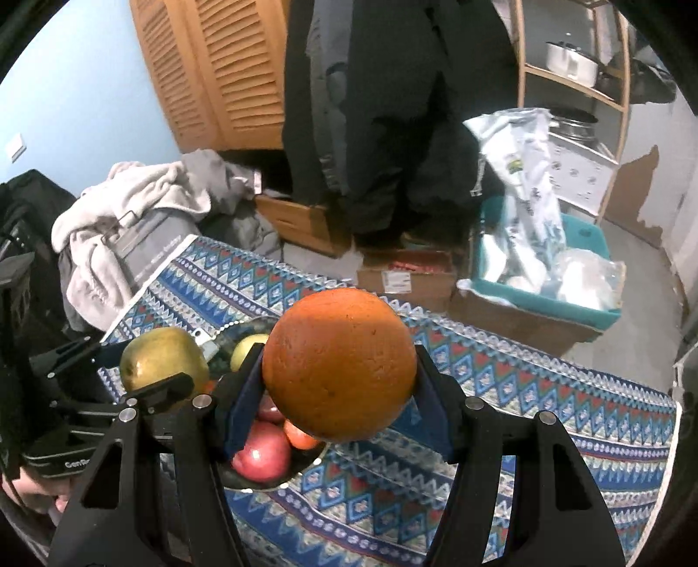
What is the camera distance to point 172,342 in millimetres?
159

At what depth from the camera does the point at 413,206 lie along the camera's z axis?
0.608 metres

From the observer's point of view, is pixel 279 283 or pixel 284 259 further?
pixel 284 259

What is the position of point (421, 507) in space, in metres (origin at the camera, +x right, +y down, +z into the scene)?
(0.095, 0.254, 0.214)

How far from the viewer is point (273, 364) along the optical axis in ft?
0.318

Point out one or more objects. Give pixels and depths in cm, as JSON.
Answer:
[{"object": "red apple", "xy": [262, 454], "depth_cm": 22.8}]

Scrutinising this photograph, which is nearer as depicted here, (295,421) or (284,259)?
(295,421)

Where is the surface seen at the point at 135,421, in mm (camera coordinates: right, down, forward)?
(-63, 43, 57)

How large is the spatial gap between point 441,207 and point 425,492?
1.774 feet

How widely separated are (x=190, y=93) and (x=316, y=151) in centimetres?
61.1

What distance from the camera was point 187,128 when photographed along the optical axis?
832 millimetres

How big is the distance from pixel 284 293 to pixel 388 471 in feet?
1.018

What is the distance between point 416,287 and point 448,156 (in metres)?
0.358

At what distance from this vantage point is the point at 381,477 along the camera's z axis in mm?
237

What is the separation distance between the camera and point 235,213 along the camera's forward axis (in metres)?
0.903

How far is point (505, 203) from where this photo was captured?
40.5cm

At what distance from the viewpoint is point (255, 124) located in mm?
677
